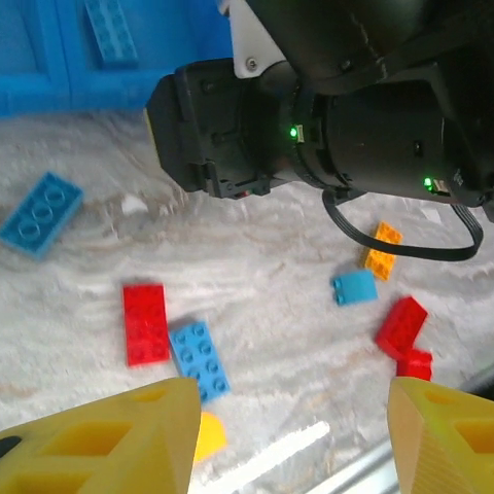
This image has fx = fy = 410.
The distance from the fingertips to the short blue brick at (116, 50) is 381 millimeters.
